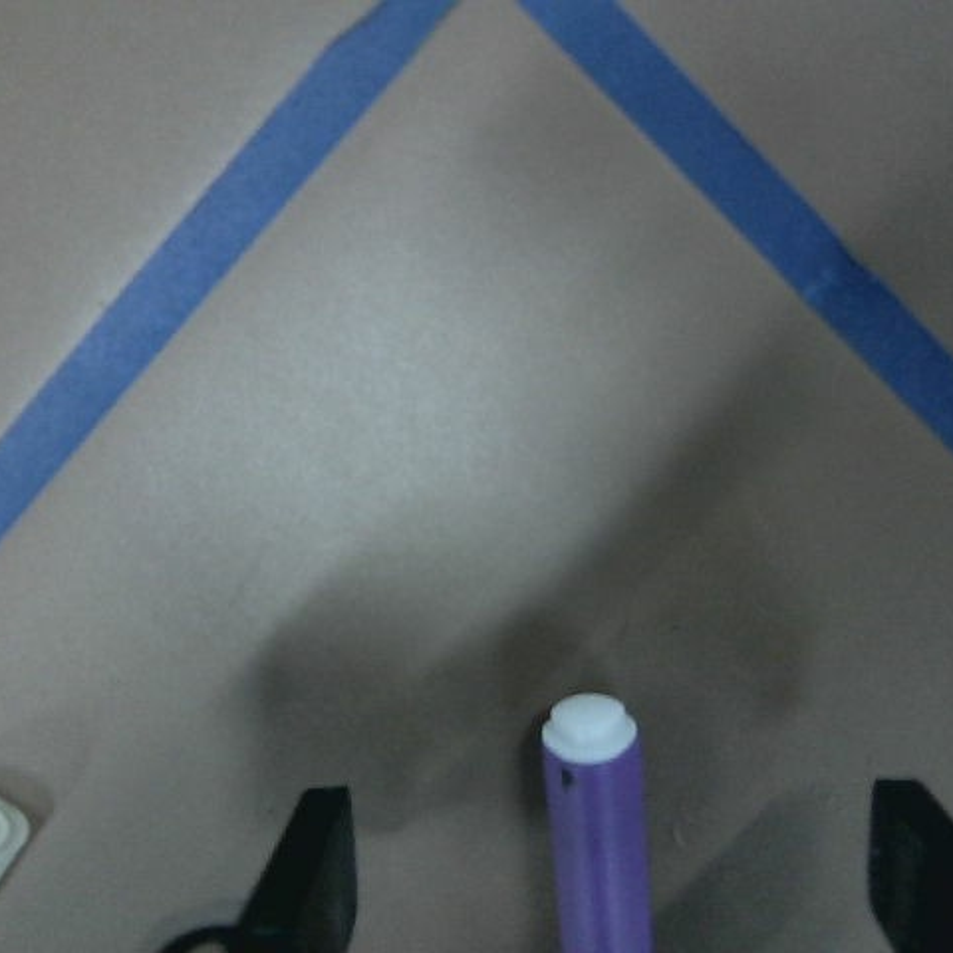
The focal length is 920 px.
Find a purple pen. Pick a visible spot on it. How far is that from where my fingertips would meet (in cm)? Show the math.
Where the fingertips would meet: pixel (607, 810), depth ≈ 16.0 cm
Purple pen: pixel (590, 733), depth ≈ 14.6 cm
Ahead = object depth - fingertip depth = 14.6 - 16.0 = -1.4 cm
Right of the fingertips ≈ -0.4 cm
Down from the fingertips ≈ -1.7 cm
Total distance = √(ahead² + right² + down²) = √((-1.4)² + (-0.4)² + (-1.7)²) = 2.2 cm
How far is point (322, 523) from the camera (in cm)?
14.9
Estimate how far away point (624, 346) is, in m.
0.142
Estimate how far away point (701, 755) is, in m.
0.158
